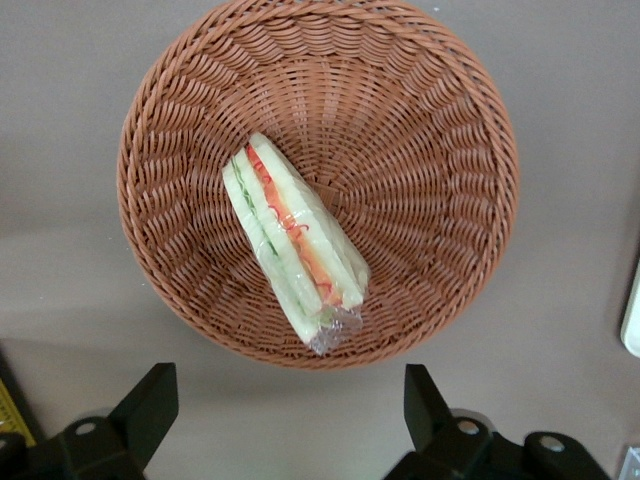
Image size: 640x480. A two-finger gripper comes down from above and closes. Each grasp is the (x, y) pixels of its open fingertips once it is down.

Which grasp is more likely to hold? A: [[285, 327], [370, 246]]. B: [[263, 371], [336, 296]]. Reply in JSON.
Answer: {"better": "A", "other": "finger_hits_object"}

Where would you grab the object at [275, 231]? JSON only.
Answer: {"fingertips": [[269, 304], [346, 229]]}

